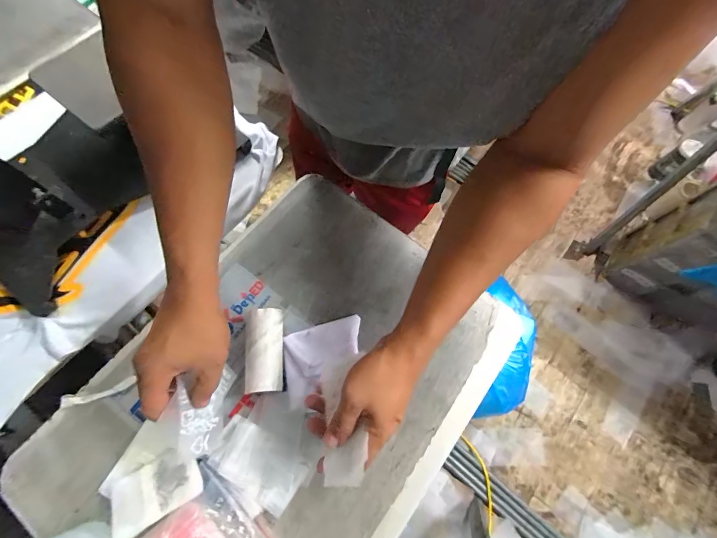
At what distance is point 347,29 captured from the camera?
0.28 m

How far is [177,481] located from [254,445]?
0.08 meters

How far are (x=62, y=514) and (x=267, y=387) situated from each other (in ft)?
0.88

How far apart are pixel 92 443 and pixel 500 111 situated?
578 millimetres

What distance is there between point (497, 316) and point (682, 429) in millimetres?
1246

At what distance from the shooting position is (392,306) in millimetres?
459

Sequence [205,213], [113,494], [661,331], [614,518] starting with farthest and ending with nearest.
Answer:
[661,331] > [614,518] > [113,494] > [205,213]

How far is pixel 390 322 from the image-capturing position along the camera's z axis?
0.45m

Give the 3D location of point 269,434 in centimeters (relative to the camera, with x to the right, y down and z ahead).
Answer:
(-10.7, 19.9, 39.6)

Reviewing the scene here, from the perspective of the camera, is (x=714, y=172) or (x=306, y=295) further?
(x=714, y=172)

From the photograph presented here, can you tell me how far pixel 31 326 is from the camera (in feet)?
1.43

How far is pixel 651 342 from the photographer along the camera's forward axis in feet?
4.16

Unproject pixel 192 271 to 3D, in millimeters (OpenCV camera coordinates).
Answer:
(-155, 2, 308)

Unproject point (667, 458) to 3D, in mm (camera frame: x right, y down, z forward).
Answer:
(1061, 649, 1130)

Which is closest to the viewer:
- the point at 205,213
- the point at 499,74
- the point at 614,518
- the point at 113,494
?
the point at 499,74

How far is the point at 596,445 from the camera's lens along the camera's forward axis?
1137mm

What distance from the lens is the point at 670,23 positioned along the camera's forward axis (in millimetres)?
193

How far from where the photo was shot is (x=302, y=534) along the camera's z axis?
370mm

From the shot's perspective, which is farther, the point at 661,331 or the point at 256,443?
the point at 661,331

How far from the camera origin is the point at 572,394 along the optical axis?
121.5 cm

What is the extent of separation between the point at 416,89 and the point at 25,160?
1.926 feet

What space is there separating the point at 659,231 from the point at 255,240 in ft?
4.35

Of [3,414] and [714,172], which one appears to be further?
[714,172]
